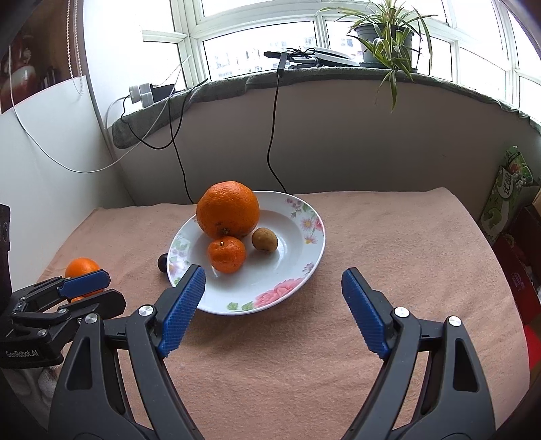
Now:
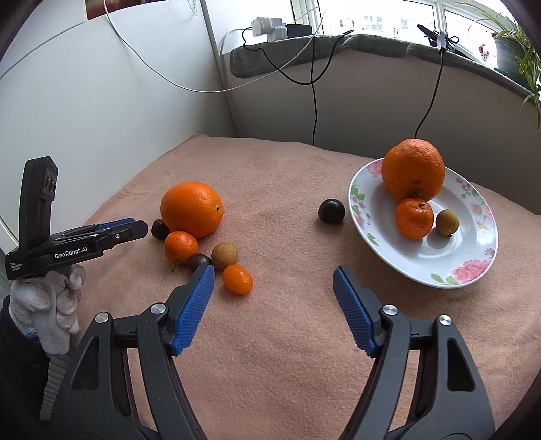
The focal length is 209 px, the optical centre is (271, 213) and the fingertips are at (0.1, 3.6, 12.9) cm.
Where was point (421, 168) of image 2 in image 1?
[218, 211]
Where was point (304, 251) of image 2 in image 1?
[151, 298]
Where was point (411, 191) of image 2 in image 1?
[219, 232]
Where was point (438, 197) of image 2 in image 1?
[267, 222]
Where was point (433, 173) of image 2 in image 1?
[231, 211]
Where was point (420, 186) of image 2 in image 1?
[224, 226]
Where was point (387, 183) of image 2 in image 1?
[202, 230]
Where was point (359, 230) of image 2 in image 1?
[169, 277]
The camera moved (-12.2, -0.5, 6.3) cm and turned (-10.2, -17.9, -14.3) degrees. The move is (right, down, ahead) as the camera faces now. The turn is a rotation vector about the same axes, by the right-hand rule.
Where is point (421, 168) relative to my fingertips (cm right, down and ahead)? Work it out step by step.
Match in image 1: (218, 211)
Lens distortion: too large to triangulate
Depth by eye ≈ 15.6 cm
Right of the camera ≈ 14.1 cm
Down from the camera ≈ -4.3 cm
Offset = (right, down, depth) - fingertips = (14.1, -4.3, 15.6) - (0.1, 3.6, 12.9) = (14.0, -7.9, 2.7) cm
Would the fingertips close on that exact spot? no
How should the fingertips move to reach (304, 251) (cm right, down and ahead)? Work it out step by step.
Match in image 1: (151, 298)
Lens distortion: too large to triangulate
Depth by eye ≈ 19.5 cm
Right of the camera = (x - centre x) × depth / focal length = (304 - 271) × 19.5 / 209 = 3.1 cm
Down from the camera = (y - centre y) × depth / focal length = (251 - 213) × 19.5 / 209 = 3.5 cm
Offset = (right, down, depth) - fingertips = (3.1, 3.5, 19.5) - (0.1, 3.6, 12.9) = (3.0, -0.1, 6.6) cm
Would the fingertips close on that exact spot? no
